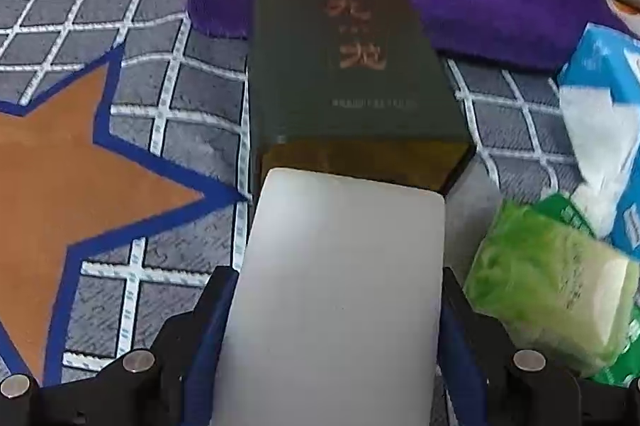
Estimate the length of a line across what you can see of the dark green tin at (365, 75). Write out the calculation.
Physical size: about 7.8 cm
Edges: (248, 71), (449, 78)
Size in the image = sqrt((449 - 248)^2 + (78 - 71)^2) = 201 px
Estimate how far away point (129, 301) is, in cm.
15.1
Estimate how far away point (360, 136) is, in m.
0.142
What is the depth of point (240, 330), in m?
0.096
